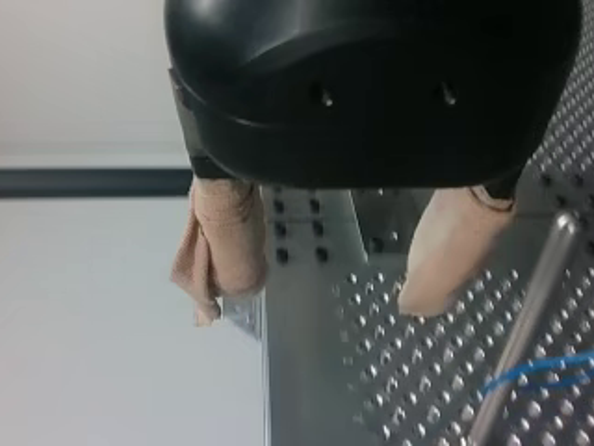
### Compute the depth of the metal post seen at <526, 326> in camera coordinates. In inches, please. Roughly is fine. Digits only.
9

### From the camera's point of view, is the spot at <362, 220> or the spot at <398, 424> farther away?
spot at <362, 220>

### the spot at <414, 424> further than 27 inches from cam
No.

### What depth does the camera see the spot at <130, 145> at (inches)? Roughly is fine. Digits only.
69

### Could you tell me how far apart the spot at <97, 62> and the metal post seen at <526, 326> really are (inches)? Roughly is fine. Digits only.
62

